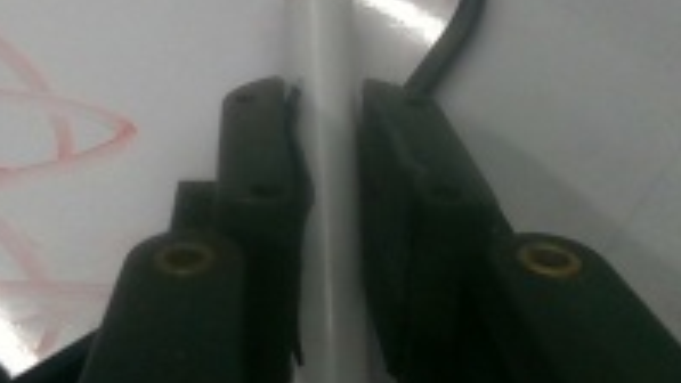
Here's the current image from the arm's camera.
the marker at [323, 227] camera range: 9.0 cm
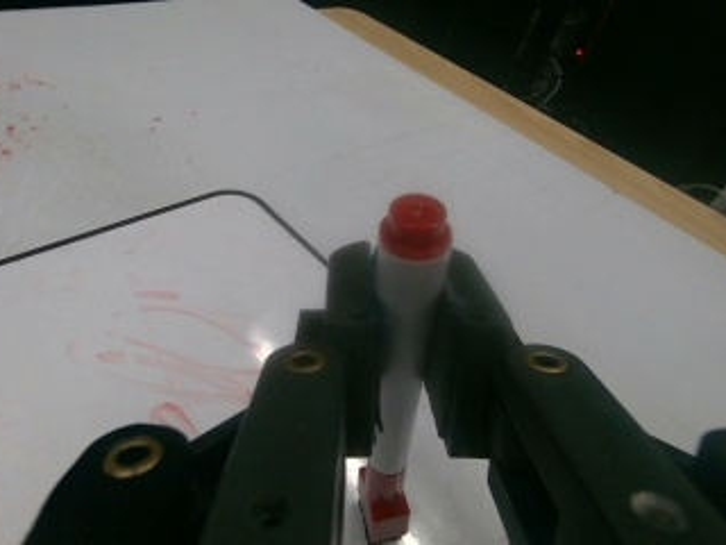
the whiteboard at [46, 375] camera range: 16.7 cm
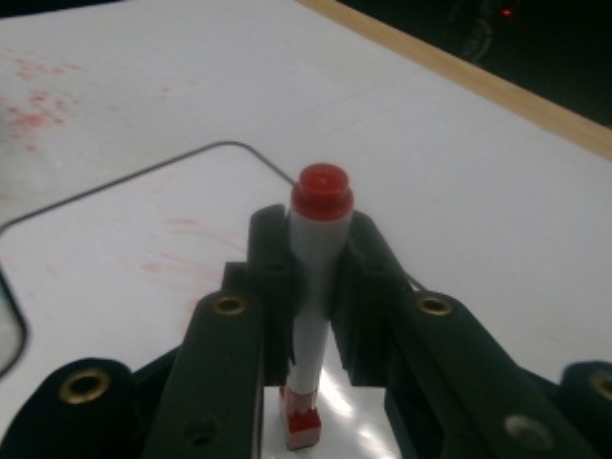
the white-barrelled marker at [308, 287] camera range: 9.0 cm
